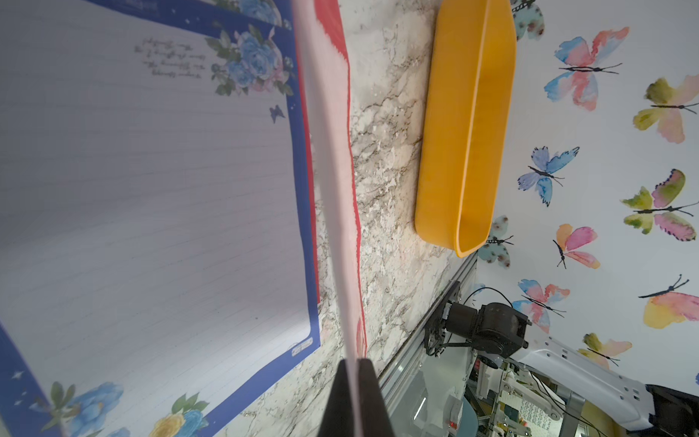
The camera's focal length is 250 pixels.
**What depth does the camera see the small corner label at pixel 302,346 at? Roughly is fine.**
about 228 mm

**210 mm — is the blue-bordered sheet at pixel 141,190 closer than that to the camera? (Y/N)**
Y

**Need the closer of point 540,104 and point 119,317 to the camera.**
point 119,317

**The small corner label at pixel 302,346 and the blue-bordered sheet at pixel 141,190: distance? Roughly is fine.**
about 171 mm

**Which is closer: point 231,74, point 398,355?**
point 231,74

